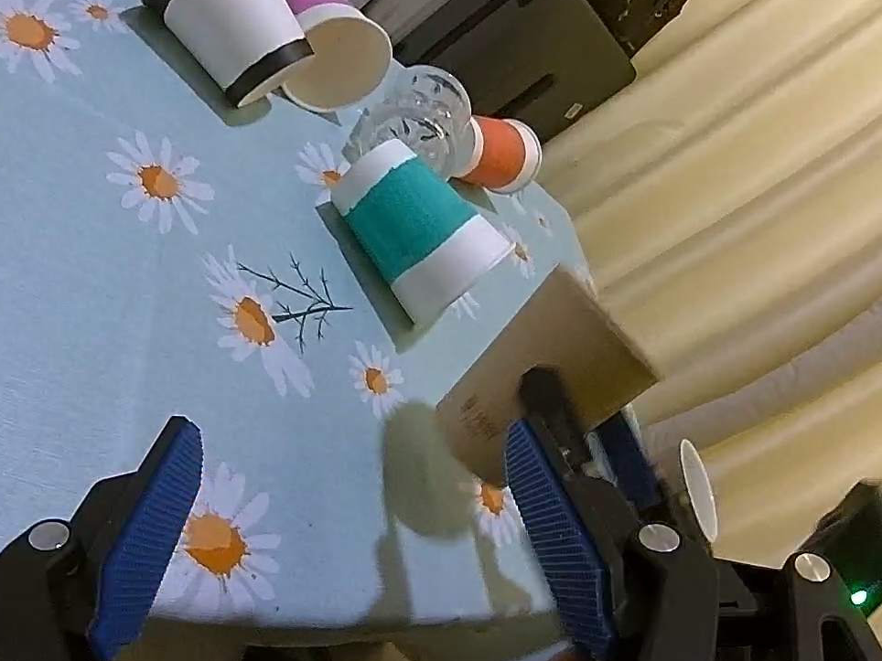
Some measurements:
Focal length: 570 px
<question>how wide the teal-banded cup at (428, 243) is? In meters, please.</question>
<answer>About 0.060 meters.</answer>
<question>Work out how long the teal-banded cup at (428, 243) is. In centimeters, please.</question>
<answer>About 9.2 centimeters.</answer>
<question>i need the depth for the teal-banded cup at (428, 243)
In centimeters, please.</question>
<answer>About 29.4 centimeters.</answer>
